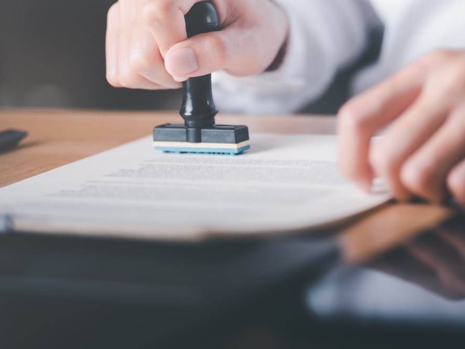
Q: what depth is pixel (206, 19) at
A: 55.3 centimeters
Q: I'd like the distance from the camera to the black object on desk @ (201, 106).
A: 56.3 centimeters
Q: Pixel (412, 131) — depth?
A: 43.6 centimeters
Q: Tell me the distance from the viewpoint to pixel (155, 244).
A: 40.5 centimeters
